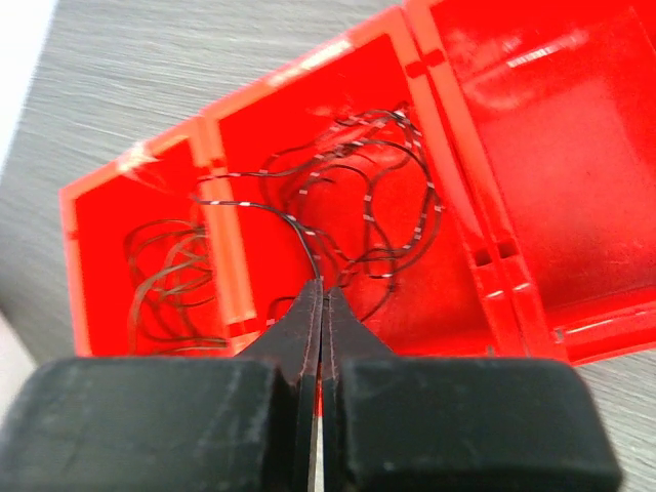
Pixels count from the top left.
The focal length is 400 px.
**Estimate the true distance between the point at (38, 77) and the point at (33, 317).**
0.252 m

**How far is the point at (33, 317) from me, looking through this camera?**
0.380 m

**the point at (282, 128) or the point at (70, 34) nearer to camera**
the point at (282, 128)

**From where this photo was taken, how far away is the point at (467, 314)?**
0.226 m

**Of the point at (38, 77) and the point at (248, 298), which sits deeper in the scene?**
the point at (38, 77)

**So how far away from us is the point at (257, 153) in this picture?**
0.231 m

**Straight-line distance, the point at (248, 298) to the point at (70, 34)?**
0.394 m

